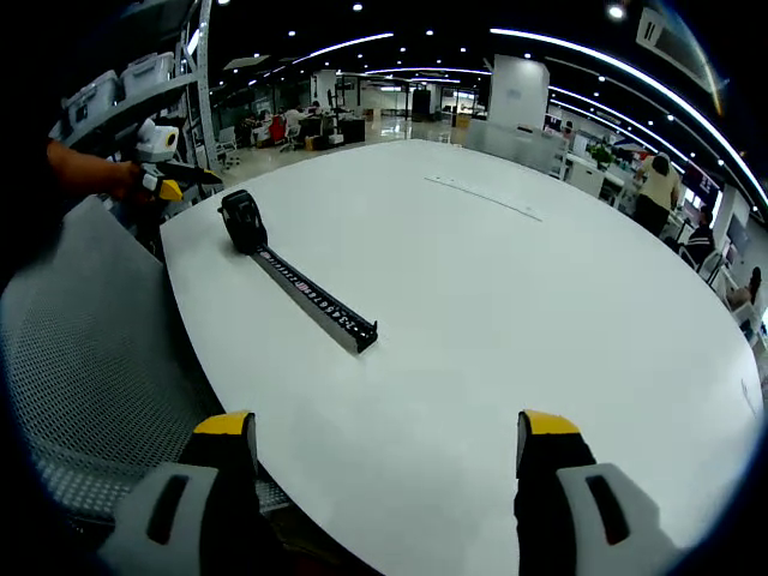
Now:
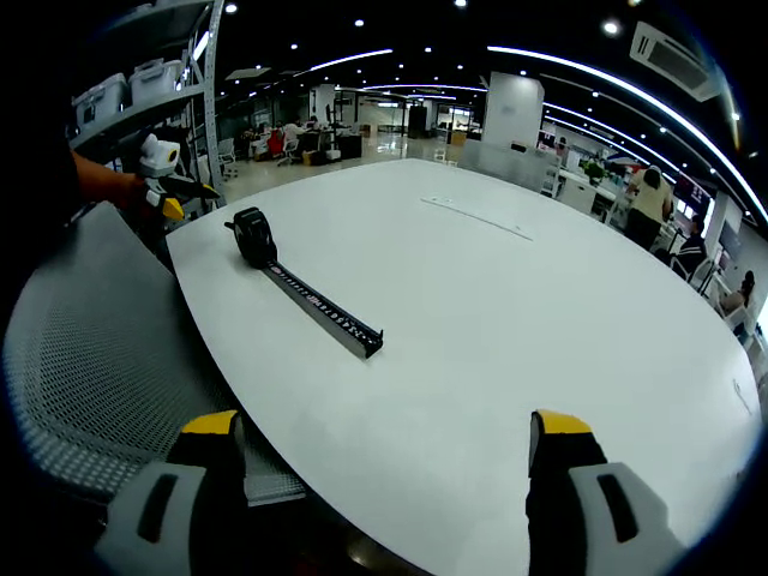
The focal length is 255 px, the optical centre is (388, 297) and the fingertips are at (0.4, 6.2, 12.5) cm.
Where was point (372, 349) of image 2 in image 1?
[365, 342]
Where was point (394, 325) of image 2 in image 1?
[390, 315]
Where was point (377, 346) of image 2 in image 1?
[370, 339]
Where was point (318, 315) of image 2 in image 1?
[307, 304]
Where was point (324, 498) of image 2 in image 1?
[301, 508]
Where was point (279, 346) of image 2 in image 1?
[264, 339]
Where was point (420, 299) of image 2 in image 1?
[420, 285]
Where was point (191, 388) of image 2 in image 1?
[177, 393]
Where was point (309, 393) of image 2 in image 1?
[294, 392]
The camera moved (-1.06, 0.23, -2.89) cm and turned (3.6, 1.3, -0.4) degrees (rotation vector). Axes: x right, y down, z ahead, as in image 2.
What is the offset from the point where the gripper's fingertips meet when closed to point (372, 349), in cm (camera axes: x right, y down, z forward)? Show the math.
In image 1: (365, 342)
Lens distortion: small
Corrected for the turn = (365, 342) rotated by (-3.6, -1.3, 0.4) degrees = (358, 359)
Disparity in x = 358 − 372 = -14 px
Pixels from centre = 358 − 388 = -30 px
Depth = (focal length × move right − pixels from centre × move ahead) / disparity = (255 × (-1.06) − (-30) × (-2.89)) / (-14) = (-270.3 − 86.7) / (-14) = -357 / (-14) = 25.5 cm
Right of the camera = (x − centre x) × depth / focal length = (372 − 388) × 25.5 / 255 = -1.6 cm
Down from the camera = (y − centre y) × depth / focal length = (349 − 297) × 25.5 / 255 = 5.2 cm
Offset = (right, down, depth) − fingertips = (-1.6, 5.2, 25.5) − (0.4, 6.2, 12.5) = (-2.0, -1.0, 13.0) cm
Between the fingers? no
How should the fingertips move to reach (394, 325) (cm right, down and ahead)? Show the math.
In image 1: (390, 315)
Lens distortion: small
Corrected for the turn = (390, 315) rotated by (-3.6, -1.3, 0.4) degrees = (384, 331)
Disparity in x = 384 − 394 = -10 px
Pixels from centre = 384 − 388 = -4 px
Depth = (focal length × move right − pixels from centre × move ahead) / disparity = (255 × (-1.06) − (-4) × (-2.89)) / (-10) = (-270.3 − 11.56) / (-10) = -281.86 / (-10) = 28.2 cm
Right of the camera = (x − centre x) × depth / focal length = (394 − 388) × 28.2 / 255 = 0.7 cm
Down from the camera = (y − centre y) × depth / focal length = (325 − 297) × 28.2 / 255 = 3.1 cm
Offset = (right, down, depth) − fingertips = (0.7, 3.1, 28.2) − (0.4, 6.2, 12.5) = (0.3, -3.1, 15.7) cm
Between the fingers? no
